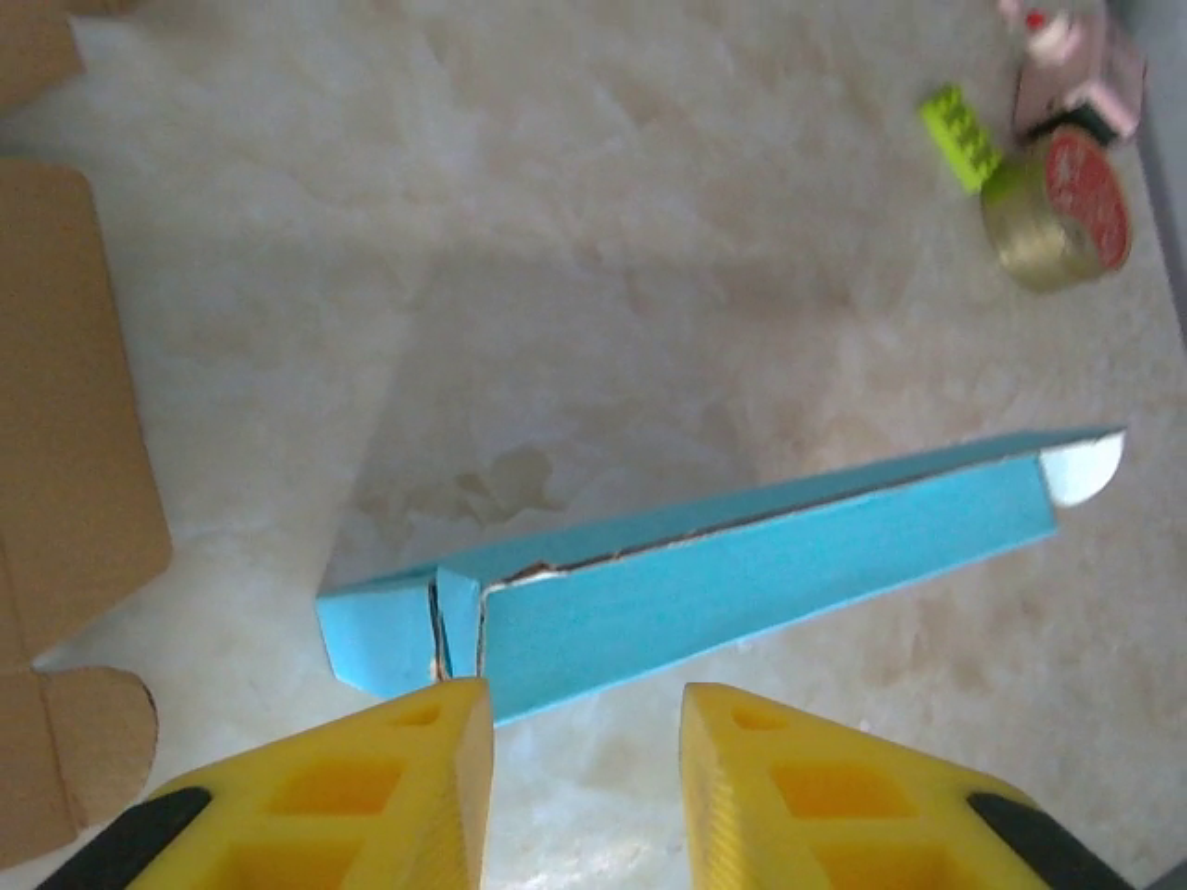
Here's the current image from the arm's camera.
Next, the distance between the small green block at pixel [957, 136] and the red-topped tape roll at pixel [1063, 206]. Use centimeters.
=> 7.7 centimeters
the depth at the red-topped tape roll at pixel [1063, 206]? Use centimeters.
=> 44.0 centimeters
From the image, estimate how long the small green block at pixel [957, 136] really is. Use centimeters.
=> 6.3 centimeters
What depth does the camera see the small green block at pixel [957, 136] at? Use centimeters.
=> 45.2 centimeters
